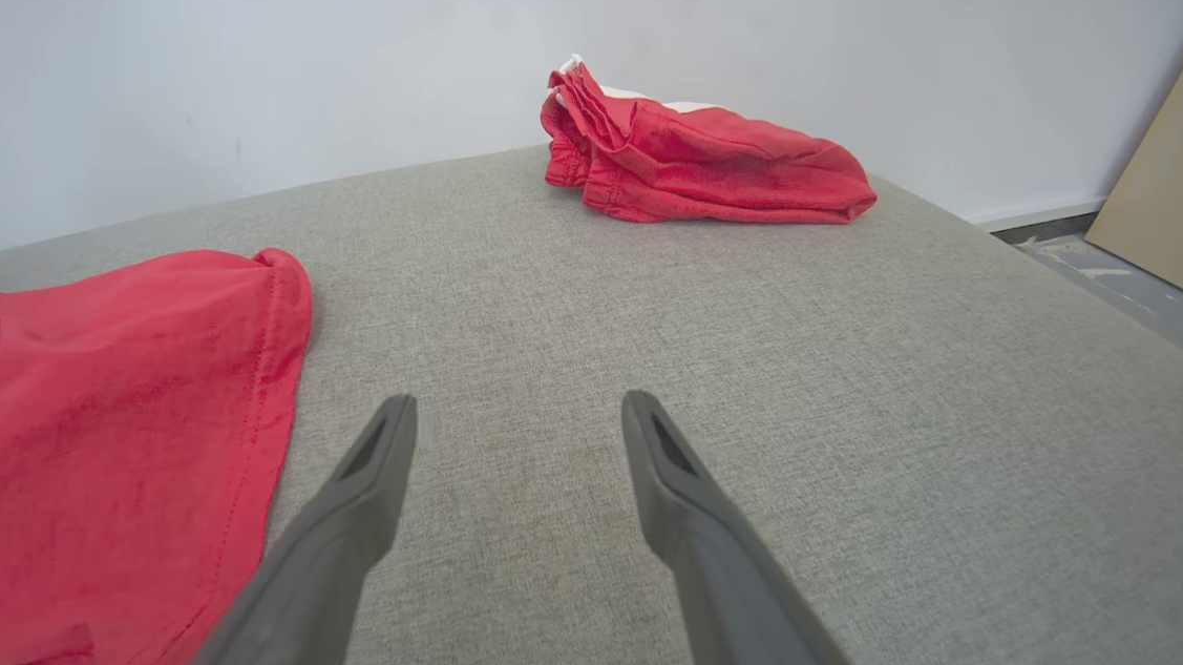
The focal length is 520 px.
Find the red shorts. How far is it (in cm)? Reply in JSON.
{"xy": [704, 156], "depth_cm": 26.6}
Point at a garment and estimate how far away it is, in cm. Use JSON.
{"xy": [76, 451], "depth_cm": 15.7}
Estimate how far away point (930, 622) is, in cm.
13.2
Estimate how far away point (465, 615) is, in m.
0.141
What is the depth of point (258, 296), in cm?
20.8
